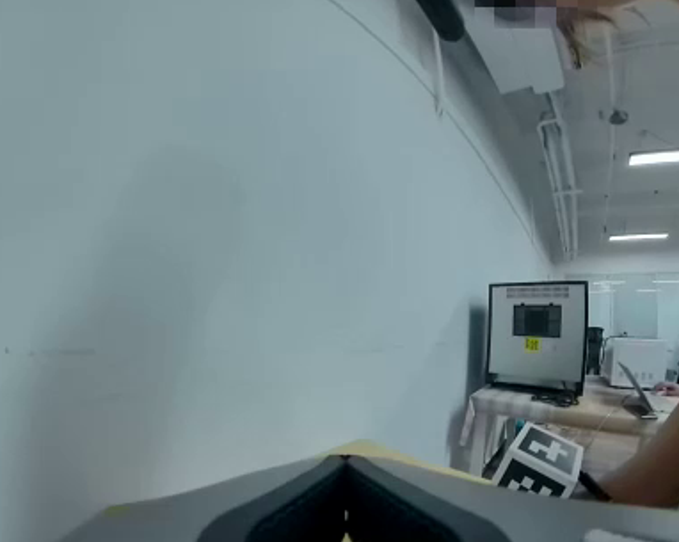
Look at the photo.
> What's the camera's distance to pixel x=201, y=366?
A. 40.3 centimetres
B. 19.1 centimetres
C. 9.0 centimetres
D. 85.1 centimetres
A
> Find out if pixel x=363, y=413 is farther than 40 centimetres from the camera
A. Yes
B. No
A
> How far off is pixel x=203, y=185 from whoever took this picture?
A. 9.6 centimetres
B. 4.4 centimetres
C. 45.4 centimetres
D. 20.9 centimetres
C
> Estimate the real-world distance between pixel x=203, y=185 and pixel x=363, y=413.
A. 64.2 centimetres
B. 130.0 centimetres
A
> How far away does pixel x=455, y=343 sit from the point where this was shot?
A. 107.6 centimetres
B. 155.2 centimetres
A
